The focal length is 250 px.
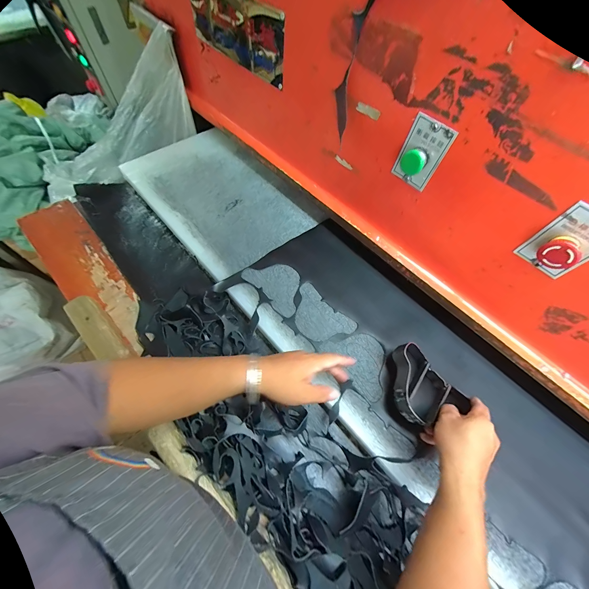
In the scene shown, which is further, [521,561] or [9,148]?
[9,148]

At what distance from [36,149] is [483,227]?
1.195 m

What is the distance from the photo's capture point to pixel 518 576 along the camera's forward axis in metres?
0.345

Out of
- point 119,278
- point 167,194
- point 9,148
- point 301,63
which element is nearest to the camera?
point 301,63

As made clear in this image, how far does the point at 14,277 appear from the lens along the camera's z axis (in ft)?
3.557

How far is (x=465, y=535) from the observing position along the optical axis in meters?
0.272

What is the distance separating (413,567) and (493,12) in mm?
572

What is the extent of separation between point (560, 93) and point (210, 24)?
131.1 centimetres

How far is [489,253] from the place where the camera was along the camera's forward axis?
38.3 cm

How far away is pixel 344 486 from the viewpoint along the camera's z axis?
1.327 feet

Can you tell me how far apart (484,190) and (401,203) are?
12.3 cm

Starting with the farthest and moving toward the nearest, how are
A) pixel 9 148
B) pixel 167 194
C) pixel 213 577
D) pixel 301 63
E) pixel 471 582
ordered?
1. pixel 9 148
2. pixel 167 194
3. pixel 301 63
4. pixel 471 582
5. pixel 213 577

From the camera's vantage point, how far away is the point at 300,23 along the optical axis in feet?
1.324

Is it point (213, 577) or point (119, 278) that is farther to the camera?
point (119, 278)

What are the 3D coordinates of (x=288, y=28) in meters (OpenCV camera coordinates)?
(-0.010, -0.429, 0.410)

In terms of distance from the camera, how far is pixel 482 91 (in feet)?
0.930

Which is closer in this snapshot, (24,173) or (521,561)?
(521,561)

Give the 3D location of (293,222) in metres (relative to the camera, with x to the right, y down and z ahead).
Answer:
(-0.001, -0.171, 0.604)

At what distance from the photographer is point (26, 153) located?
0.777 m

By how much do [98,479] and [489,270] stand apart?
1.725ft

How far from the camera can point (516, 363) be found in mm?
434

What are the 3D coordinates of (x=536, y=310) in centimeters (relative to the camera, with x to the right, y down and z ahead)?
(36.6, 2.5, 38.5)

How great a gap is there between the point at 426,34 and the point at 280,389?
448 mm
